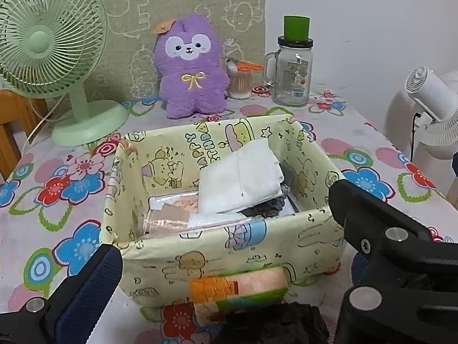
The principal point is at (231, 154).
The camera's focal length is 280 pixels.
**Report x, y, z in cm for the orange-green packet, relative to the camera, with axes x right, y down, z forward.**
(0.2, 9.0, 18.6)

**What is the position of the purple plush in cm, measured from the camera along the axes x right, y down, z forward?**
(-8.4, -18.8, 49.3)

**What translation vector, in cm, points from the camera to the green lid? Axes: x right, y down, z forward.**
(11.8, -26.6, 47.5)

